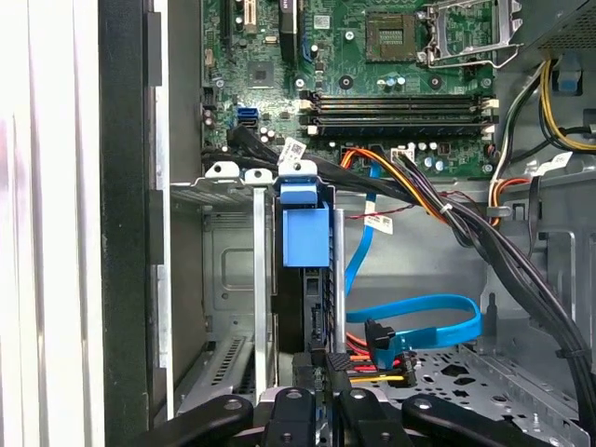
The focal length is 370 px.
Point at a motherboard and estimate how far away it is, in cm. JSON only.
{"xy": [330, 74], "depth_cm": 30.8}
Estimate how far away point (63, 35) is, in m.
0.33
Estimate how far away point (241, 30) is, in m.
0.30
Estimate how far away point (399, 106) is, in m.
0.30
